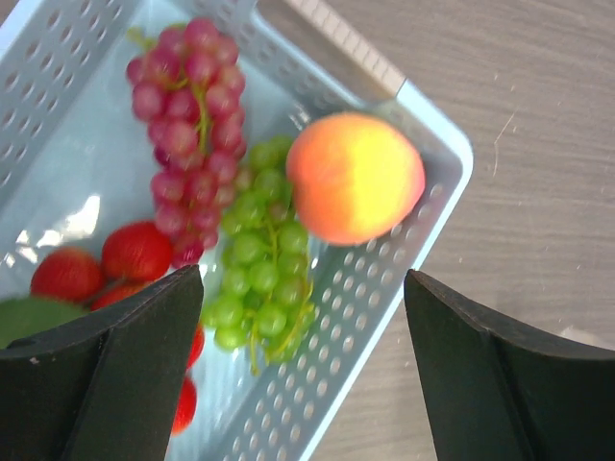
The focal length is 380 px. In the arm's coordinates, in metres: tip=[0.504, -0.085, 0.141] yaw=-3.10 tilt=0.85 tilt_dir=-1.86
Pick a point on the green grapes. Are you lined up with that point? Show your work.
Green grapes: at (256, 269)
Going straight down, the gripper lands at: (256, 249)
Gap right in the picture ≈ 0.001 m
Gap up in the picture ≈ -0.012 m
Picture right, in the arm's axes = (cos(yaw), sin(yaw)) = (cos(-3.10), sin(-3.10)) = (-0.999, -0.042)
Picture up, in the arm's axes = (-sin(yaw), cos(yaw)) = (0.042, -0.999)
Move = gap right * picture right + gap up * picture up = 0.001 * (-0.999, -0.042) + (-0.012) * (0.042, -0.999) = (-0.002, 0.012) m
New position = tip + move = (0.504, -0.085) + (-0.002, 0.012) = (0.502, -0.073) m
Distance to move = sqrt((-0.002)^2 + 0.012^2) = 0.012 m
Lined up (within 0.02 m)? 0.012 < 0.02, so yes
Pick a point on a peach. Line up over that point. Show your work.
Peach: at (356, 179)
Going straight down, the gripper lands at: (256, 249)
Gap right in the picture ≈ 0.043 m
Gap up in the picture ≈ 0.040 m
Picture right, in the arm's axes = (cos(yaw), sin(yaw)) = (cos(-3.10), sin(-3.10)) = (-0.999, -0.042)
Picture up, in the arm's axes = (-sin(yaw), cos(yaw)) = (0.042, -0.999)
Move = gap right * picture right + gap up * picture up = 0.043 * (-0.999, -0.042) + 0.040 * (0.042, -0.999) = (-0.041, -0.042) m
New position = tip + move = (0.504, -0.085) + (-0.041, -0.042) = (0.463, -0.127) m
Distance to move = sqrt((-0.041)^2 + (-0.042)^2) = 0.059 m
Already lined up (within 0.02 m)? 0.059 >= 0.02, so no
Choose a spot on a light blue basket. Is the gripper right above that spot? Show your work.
Light blue basket: at (442, 202)
Going straight down, the gripper lands at: (256, 249)
Gap right in the picture ≈ 0.097 m
Gap up in the picture ≈ 0.030 m
Picture right, in the arm's axes = (cos(yaw), sin(yaw)) = (cos(-3.10), sin(-3.10)) = (-0.999, -0.042)
Picture up, in the arm's axes = (-sin(yaw), cos(yaw)) = (0.042, -0.999)
Move = gap right * picture right + gap up * picture up = 0.097 * (-0.999, -0.042) + 0.030 * (0.042, -0.999) = (-0.096, -0.034) m
New position = tip + move = (0.504, -0.085) + (-0.096, -0.034) = (0.408, -0.119) m
Distance to move = sqrt((-0.096)^2 + (-0.034)^2) = 0.102 m
Lined up (within 0.02 m)? 0.102 >= 0.02, so no
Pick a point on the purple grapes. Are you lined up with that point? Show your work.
Purple grapes: at (193, 116)
Going straight down, the gripper lands at: (256, 249)
Gap right in the picture ≈ -0.035 m
Gap up in the picture ≈ 0.074 m
Picture right, in the arm's axes = (cos(yaw), sin(yaw)) = (cos(-3.10), sin(-3.10)) = (-0.999, -0.042)
Picture up, in the arm's axes = (-sin(yaw), cos(yaw)) = (0.042, -0.999)
Move = gap right * picture right + gap up * picture up = -0.035 * (-0.999, -0.042) + 0.074 * (0.042, -0.999) = (0.038, -0.072) m
New position = tip + move = (0.504, -0.085) + (0.038, -0.072) = (0.542, -0.157) m
Distance to move = sqrt(0.038^2 + (-0.072)^2) = 0.081 m
Lined up (within 0.02 m)? 0.081 >= 0.02, so no
